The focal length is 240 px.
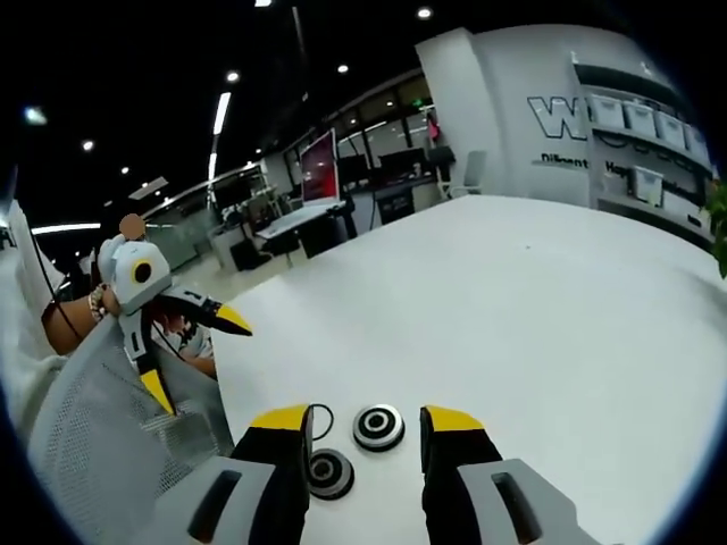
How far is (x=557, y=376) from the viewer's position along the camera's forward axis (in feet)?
0.563

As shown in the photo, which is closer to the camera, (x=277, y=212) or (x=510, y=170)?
(x=510, y=170)

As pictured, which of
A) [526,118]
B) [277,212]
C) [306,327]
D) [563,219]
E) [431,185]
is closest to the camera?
[306,327]

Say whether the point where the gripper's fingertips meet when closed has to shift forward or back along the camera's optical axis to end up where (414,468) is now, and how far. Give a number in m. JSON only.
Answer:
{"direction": "forward", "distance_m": 0.022}

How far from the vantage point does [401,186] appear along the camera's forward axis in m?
2.142

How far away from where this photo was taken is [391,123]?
2.958m

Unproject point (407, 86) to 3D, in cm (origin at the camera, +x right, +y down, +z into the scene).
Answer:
(56.3, -282.6, 241.6)

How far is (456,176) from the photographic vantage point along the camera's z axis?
7.103 feet

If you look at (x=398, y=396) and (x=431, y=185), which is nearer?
(x=398, y=396)

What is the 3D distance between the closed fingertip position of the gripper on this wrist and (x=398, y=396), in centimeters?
10.3

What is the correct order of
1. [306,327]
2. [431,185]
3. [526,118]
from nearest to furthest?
[306,327] < [526,118] < [431,185]

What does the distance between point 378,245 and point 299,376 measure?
43.3cm

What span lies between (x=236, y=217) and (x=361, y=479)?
373.7 centimetres

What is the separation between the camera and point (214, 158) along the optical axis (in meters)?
3.301

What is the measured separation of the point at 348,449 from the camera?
6.91 inches

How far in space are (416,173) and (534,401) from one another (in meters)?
2.662

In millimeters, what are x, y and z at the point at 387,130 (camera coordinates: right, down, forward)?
(323, -2443, 3070)

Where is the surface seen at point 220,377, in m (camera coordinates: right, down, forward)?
(-0.214, 0.129, 0.291)

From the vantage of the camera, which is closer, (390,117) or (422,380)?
(422,380)

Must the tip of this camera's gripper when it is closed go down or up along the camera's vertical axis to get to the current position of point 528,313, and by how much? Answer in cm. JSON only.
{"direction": "up", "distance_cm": 3.1}

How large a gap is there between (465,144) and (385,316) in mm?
2369

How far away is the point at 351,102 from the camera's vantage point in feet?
9.764

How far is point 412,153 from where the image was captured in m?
2.546

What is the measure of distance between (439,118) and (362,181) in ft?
3.801

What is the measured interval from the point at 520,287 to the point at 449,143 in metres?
2.399

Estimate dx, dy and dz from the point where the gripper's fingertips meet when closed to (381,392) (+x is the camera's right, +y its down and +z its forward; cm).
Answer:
(1.0, 4.1, 10.0)

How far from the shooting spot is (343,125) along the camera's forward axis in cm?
354.3
